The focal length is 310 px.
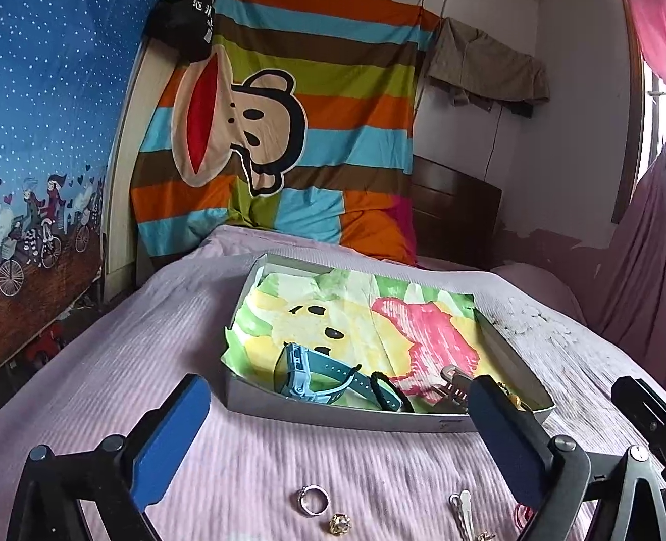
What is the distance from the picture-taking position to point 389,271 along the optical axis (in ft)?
1.723

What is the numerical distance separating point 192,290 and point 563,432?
473 millimetres

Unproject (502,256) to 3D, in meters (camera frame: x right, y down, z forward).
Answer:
(0.997, -0.095, 1.641)

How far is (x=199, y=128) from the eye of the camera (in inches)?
44.56

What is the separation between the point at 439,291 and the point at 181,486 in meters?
0.431

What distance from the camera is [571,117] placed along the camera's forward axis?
1147 mm

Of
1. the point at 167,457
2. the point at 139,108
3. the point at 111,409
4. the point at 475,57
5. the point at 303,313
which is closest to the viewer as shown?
the point at 167,457

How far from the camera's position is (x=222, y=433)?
6.85 inches

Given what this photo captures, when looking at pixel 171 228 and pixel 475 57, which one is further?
pixel 475 57

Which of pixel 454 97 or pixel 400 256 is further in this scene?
pixel 454 97

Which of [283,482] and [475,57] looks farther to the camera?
[475,57]

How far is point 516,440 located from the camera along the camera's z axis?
64 mm

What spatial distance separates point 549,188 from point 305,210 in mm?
1274

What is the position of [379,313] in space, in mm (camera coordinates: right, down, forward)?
(62, 58, 410)

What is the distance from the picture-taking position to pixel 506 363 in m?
0.365

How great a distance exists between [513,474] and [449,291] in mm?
442

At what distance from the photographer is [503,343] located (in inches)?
15.20

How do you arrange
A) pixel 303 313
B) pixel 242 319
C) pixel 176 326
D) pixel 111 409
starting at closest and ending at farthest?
pixel 111 409
pixel 176 326
pixel 242 319
pixel 303 313

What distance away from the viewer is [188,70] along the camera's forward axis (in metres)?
1.066

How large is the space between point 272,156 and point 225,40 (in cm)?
67.4

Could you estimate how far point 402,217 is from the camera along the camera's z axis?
58.72 inches

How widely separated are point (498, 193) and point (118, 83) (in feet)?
6.464

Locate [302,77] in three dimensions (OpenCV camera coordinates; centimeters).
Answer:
(-15.6, -98.3, 135.4)
